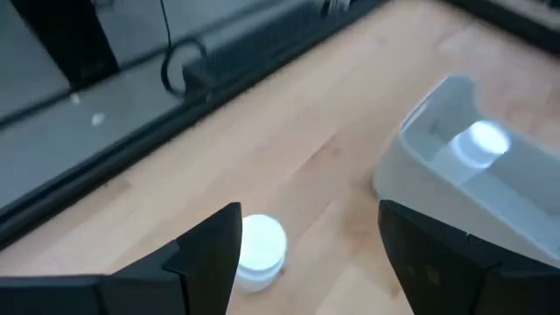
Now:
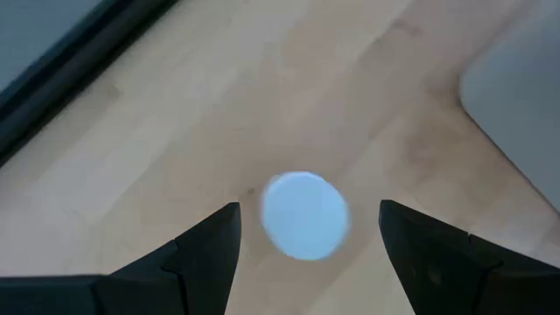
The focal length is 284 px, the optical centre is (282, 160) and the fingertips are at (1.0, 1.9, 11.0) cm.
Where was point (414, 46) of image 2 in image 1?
[337, 160]
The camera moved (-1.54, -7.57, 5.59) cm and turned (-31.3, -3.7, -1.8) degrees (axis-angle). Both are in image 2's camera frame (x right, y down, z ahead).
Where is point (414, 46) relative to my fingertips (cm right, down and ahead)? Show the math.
Same point in image 1: (337, 160)
Lens distortion: small
Without the rotation = (337, 160) rotated by (31.3, 3.7, 1.8) degrees = (371, -12)
Parallax in y = -12 - 46 = -58 px
Pixels from centre = -12 - 160 = -172 px
Depth = (focal length · move down - pixels from centre · move ahead) / parallax = (284 · (-7.57) - (-172) · 5.59) / (-58) = (-2149.88 - (-961.48)) / (-58) = -1188.4 / (-58) = 20.5 cm
Right of the camera = (x - centre x) · depth / focal length = (414 - 282) · 20.5 / 284 = 9.5 cm
Down from the camera = (y - centre y) · depth / focal length = (46 - 160) · 20.5 / 284 = -8.2 cm
Offset = (right, down, depth) - fingertips = (9.5, -8.2, 20.5) - (1.0, 1.9, 11.0) = (8.5, -10.1, 9.5) cm
Between the fingers? no
